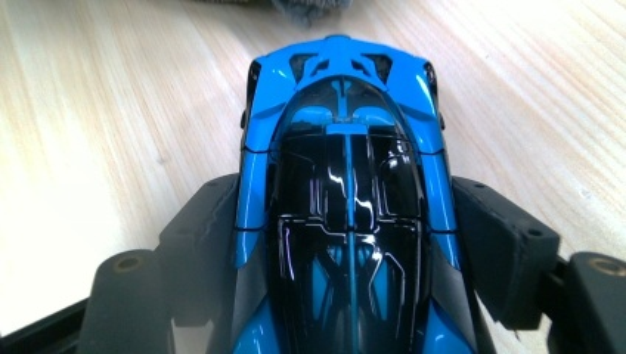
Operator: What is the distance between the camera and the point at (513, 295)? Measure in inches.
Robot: 2.6 in.
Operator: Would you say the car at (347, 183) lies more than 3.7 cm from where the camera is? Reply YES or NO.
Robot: YES.
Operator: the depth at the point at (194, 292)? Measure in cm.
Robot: 6.5 cm.
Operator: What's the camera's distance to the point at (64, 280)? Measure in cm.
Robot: 11.4 cm.
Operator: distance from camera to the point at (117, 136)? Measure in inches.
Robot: 5.4 in.
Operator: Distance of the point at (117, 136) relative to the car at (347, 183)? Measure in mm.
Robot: 111 mm.
